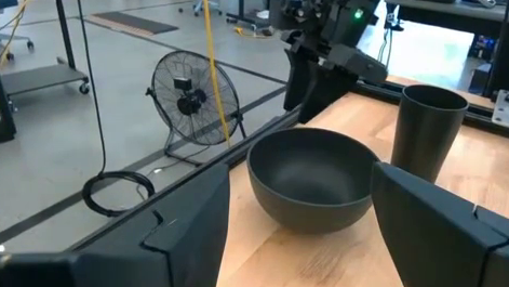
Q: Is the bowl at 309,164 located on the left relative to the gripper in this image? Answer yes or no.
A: No.
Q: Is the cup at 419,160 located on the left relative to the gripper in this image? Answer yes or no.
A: No.
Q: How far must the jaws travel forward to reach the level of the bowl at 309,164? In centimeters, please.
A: 30.6 cm.
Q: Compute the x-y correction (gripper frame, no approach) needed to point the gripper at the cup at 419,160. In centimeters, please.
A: Right by 18.3 cm, then down by 14.9 cm.
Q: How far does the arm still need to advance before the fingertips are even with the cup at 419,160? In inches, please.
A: 11.7 in.
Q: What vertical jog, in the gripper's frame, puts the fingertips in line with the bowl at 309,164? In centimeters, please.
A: Down by 15.9 cm.
